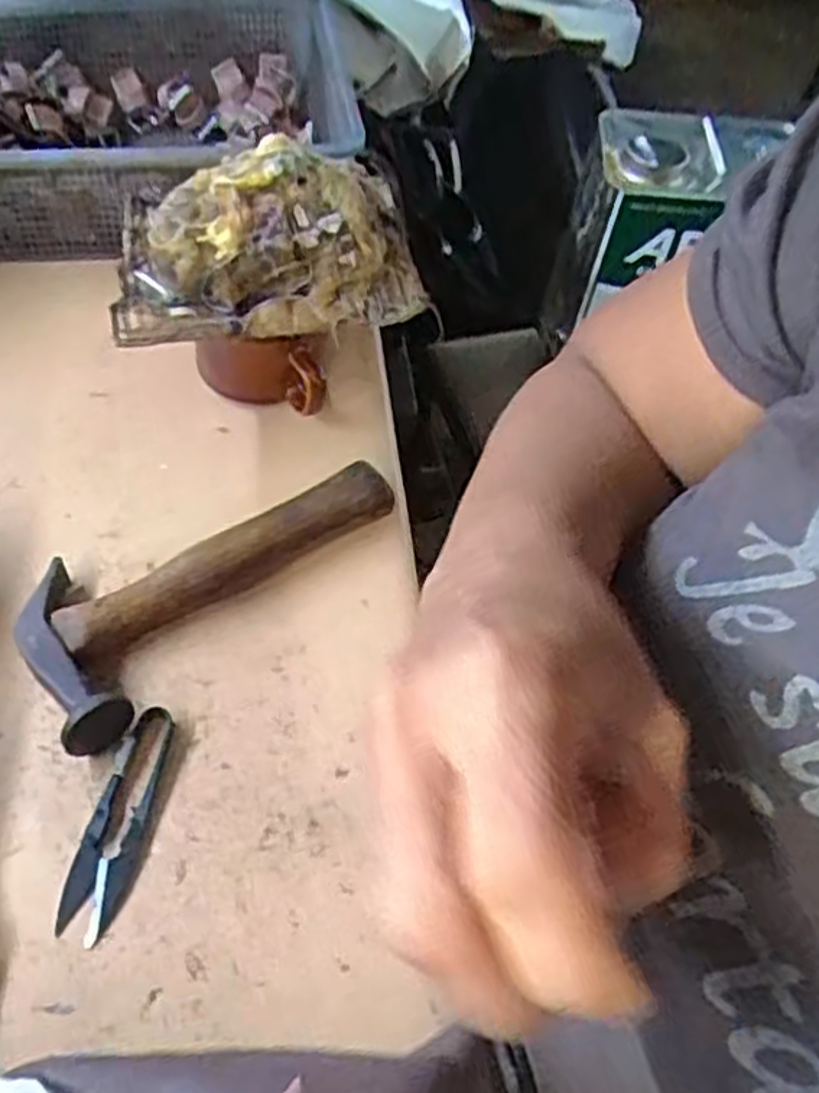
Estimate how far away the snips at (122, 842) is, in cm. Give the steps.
Edges: (154, 707), (60, 936)
Actual size ≈ 10.7 cm
Size in pixels = √((154 - 60)² + (936 - 707)²) = 248 px
Focal length ≈ 890 px
Depth = focal length · actual size / size in pixels = 890 · 10.7 / 248 = 38.4 cm
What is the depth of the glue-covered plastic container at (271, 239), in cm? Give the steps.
Edges: (110, 316), (419, 273)
Actual size ≈ 16.2 cm
Size in pixels = √((419 - 110)² + (316 - 273)²) = 312 px
Depth = focal length · actual size / size in pixels = 890 · 16.2 / 312 = 46.2 cm
